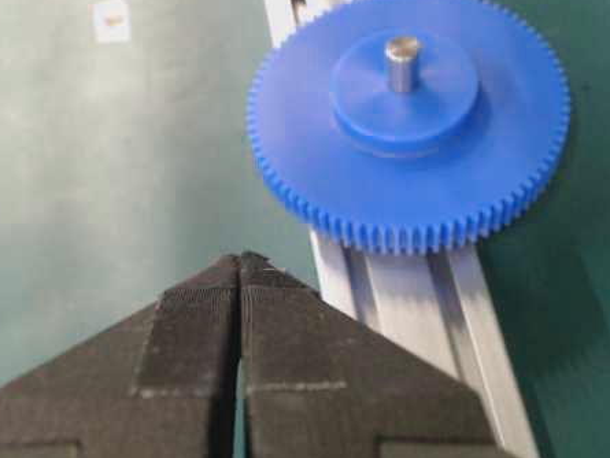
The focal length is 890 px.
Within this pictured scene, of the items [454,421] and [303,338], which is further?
[303,338]

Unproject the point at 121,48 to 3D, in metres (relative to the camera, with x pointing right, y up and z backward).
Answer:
(-0.094, 0.092, -0.453)

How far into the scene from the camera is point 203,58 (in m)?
0.44

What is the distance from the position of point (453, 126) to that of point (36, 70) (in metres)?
0.24

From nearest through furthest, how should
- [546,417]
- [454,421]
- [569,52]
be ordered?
[454,421] → [546,417] → [569,52]

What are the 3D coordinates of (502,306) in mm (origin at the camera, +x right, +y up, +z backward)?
(76, -30, -348)

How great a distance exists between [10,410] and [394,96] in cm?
25.8

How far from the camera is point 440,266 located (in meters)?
0.35

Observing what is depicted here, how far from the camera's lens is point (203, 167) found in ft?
1.33

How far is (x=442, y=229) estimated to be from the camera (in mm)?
315

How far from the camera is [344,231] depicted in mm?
318

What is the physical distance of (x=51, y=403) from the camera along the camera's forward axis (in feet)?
0.29

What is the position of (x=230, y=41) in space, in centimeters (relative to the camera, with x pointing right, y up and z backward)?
(-3.7, 9.3, -44.5)

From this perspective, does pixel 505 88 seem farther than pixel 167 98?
No

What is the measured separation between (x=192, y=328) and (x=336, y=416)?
0.04 meters

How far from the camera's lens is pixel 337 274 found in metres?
0.34

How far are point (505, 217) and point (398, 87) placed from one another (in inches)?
2.38

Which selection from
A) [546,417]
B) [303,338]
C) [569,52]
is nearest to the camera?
[303,338]

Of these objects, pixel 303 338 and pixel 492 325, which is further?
pixel 492 325

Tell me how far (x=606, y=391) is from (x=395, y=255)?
90 mm

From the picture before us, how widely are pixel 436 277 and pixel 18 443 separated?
276mm

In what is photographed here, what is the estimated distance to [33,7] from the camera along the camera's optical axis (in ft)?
1.57

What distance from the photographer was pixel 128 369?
101 millimetres
